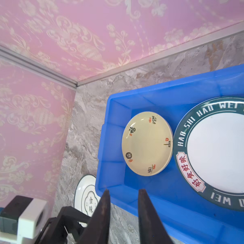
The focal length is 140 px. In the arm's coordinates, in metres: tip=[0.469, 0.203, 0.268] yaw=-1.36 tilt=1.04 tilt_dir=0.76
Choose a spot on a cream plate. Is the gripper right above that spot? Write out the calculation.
Cream plate: at (147, 143)
Going straight down, the gripper lands at: (203, 181)
Gap right in the image ≈ -0.118 m
Gap up in the image ≈ 0.084 m
Image right, in the arm's axes = (cos(yaw), sin(yaw)) = (cos(-1.36), sin(-1.36)) = (0.209, -0.978)
Image up, in the arm's axes = (-sin(yaw), cos(yaw)) = (0.978, 0.209)
Move = gap right × image right + gap up × image up = -0.118 × (0.209, -0.978) + 0.084 × (0.978, 0.209) = (0.057, 0.133) m
New position = tip + move = (0.469, 0.203) + (0.057, 0.133) = (0.526, 0.336) m
Length of the move = √(0.057² + 0.133²) = 0.145 m
Lined up (within 0.02 m)? 0.145 ≥ 0.02, so no
